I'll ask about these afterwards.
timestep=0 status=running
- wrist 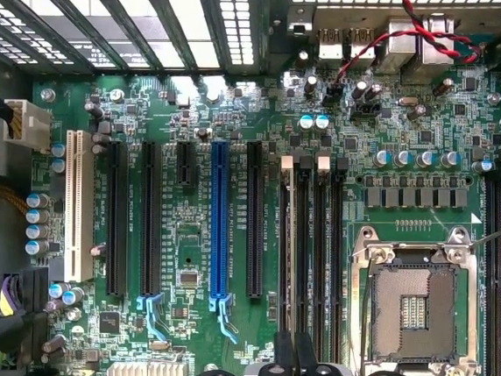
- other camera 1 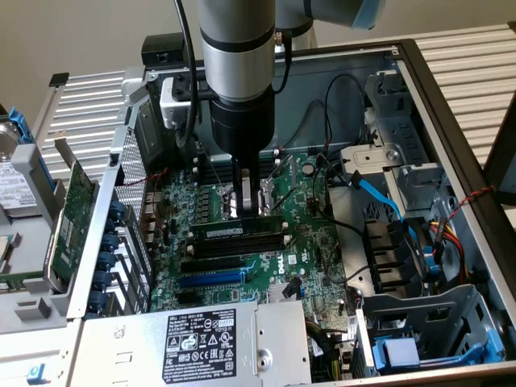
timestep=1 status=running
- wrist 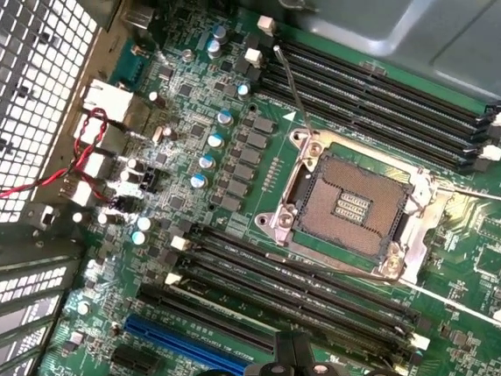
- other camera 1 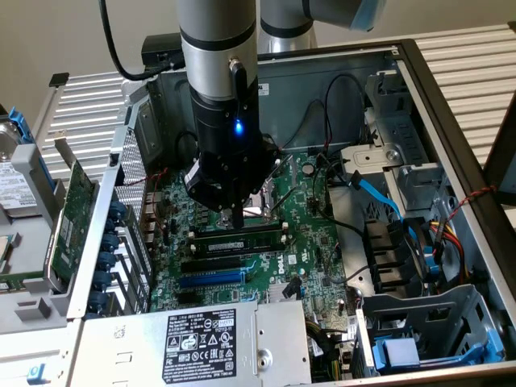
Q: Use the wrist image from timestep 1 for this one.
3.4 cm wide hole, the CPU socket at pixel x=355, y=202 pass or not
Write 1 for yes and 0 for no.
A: 0
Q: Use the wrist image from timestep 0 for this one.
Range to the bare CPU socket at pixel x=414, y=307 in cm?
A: 20.5 cm.
